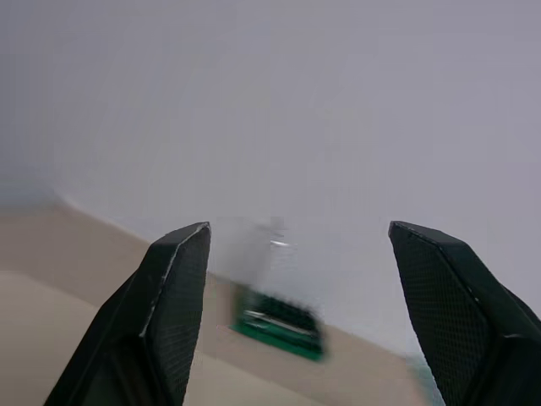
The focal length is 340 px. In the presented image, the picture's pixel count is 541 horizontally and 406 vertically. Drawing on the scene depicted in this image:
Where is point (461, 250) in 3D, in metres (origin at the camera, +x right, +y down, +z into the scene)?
(0.042, 0.010, 0.073)

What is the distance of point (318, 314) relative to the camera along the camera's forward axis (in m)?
0.603

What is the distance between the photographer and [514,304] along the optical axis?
2.40 inches

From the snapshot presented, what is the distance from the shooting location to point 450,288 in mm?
69

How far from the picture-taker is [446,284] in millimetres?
70

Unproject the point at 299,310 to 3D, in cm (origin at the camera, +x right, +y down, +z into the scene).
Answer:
(5.1, 18.5, 58.2)

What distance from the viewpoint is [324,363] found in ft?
1.681

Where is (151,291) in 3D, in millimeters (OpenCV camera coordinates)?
(-23, 17, 63)

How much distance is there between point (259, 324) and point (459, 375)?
464mm

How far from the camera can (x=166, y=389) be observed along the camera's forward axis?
6.4cm

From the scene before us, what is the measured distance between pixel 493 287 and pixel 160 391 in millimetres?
67

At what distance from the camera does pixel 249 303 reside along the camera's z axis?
538mm

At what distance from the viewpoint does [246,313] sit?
51.4 centimetres

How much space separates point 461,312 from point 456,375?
14mm

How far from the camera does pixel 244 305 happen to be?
0.530 meters
